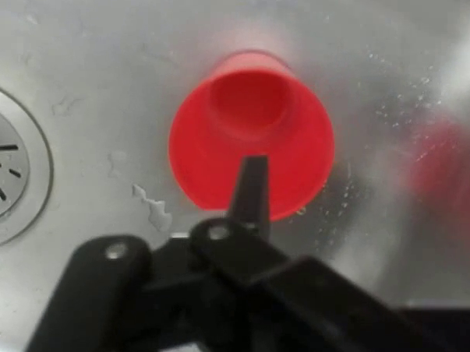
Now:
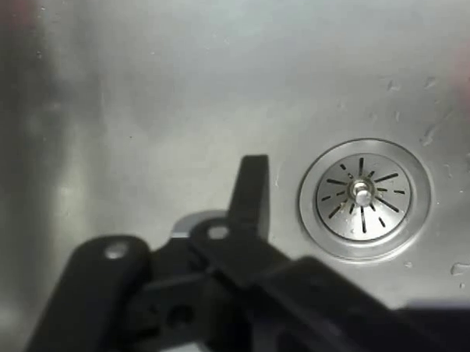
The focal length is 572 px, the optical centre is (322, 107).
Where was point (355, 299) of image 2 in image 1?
on the gripper
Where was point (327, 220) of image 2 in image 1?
out of view
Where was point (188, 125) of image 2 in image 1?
out of view
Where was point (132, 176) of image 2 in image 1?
out of view
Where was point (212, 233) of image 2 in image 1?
on the gripper
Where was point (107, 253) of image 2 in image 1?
on the gripper
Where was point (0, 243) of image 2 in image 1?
out of view
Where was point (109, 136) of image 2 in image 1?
out of view
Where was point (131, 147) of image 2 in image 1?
out of view
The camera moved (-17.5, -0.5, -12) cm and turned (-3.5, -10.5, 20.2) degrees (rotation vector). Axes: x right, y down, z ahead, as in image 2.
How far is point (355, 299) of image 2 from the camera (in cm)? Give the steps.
Same point in image 1: it moves with the camera, so can't triangulate
Depth ≈ 8.8 cm
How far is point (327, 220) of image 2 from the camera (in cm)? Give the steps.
Same point in image 1: out of view, so can't triangulate
Depth ≈ 51.1 cm
